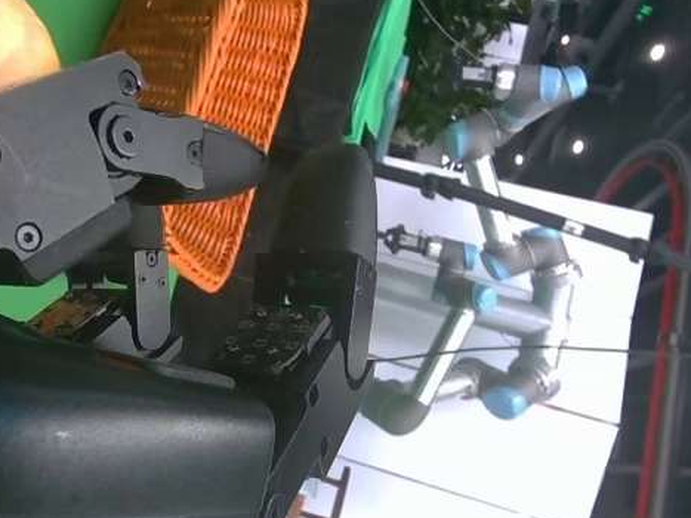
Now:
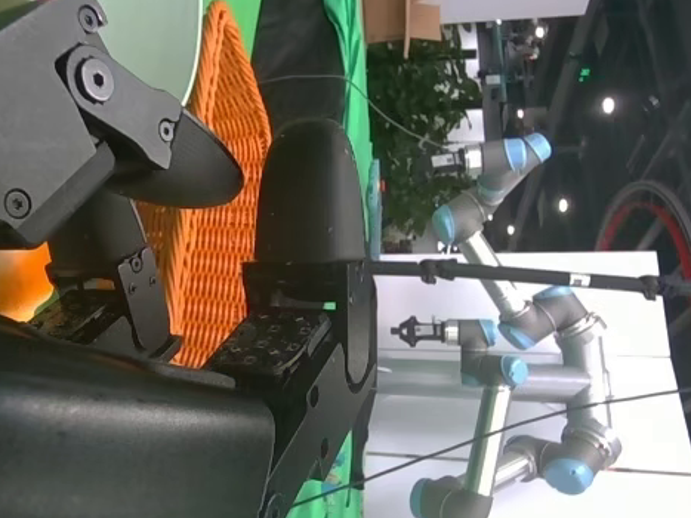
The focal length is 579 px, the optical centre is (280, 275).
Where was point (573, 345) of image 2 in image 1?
[545, 286]
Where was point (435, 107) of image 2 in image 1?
[480, 12]
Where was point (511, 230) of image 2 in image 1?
[519, 159]
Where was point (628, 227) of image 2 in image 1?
[634, 183]
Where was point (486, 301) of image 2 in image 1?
[475, 226]
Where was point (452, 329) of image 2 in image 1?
[435, 245]
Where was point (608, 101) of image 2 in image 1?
[659, 48]
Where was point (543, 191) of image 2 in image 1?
[564, 128]
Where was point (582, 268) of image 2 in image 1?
[579, 216]
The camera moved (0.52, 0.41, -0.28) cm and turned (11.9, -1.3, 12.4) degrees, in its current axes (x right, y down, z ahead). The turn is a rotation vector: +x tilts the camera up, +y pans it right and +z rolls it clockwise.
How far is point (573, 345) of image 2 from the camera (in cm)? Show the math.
Same point in image 1: (545, 286)
Lens distortion: small
Without the rotation = (545, 286) rotated by (-11.9, 1.3, -12.4) degrees = (574, 347)
Shift in y = 347 − 345 = 2 px, too small to triangulate
Depth ≈ 176.6 cm
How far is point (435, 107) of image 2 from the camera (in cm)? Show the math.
Same point in image 1: (480, 12)
Lens distortion: small
Without the rotation = (480, 12) rotated by (-11.9, 1.3, -12.4) degrees = (435, 110)
Shift in y = 110 − 107 = 3 px, too small to triangulate
Depth ≈ 500.5 cm
